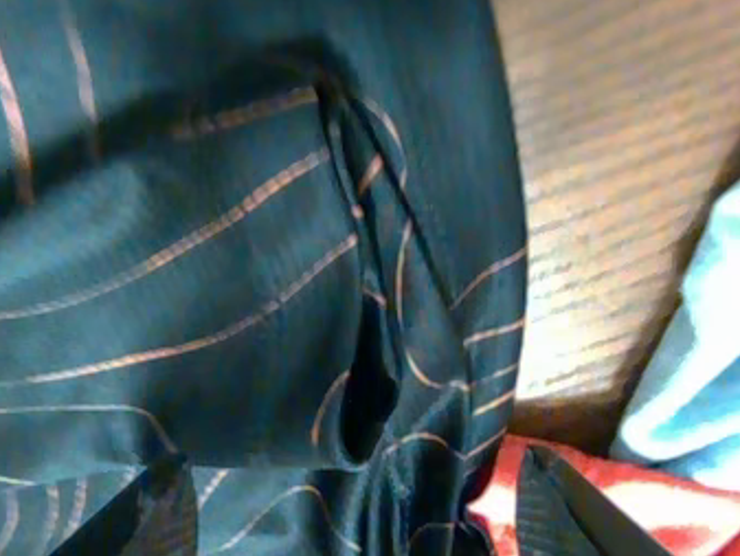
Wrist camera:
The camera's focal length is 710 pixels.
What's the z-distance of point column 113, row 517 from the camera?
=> 73 mm, roughly.
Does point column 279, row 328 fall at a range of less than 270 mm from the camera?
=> Yes
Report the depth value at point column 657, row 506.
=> 153 mm, roughly.
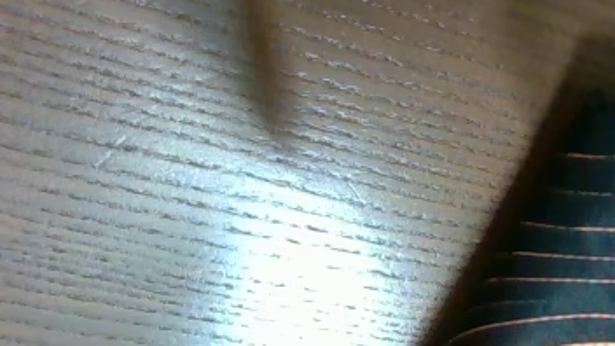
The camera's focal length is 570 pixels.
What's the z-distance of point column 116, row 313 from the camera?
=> 149 mm, roughly.
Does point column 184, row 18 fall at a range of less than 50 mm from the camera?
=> No
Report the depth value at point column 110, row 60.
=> 125 mm, roughly.
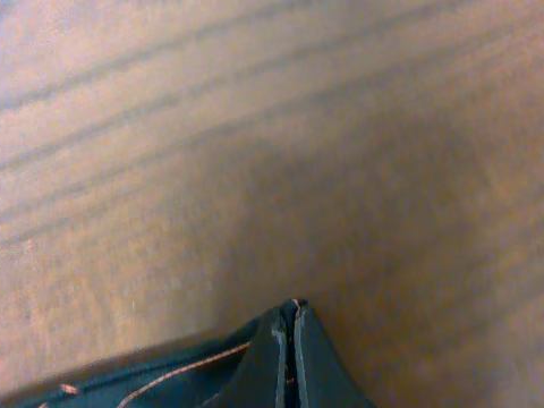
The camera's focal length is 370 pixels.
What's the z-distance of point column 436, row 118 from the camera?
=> 101 mm, roughly.
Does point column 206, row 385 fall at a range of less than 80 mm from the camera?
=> No
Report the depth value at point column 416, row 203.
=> 98 mm, roughly.
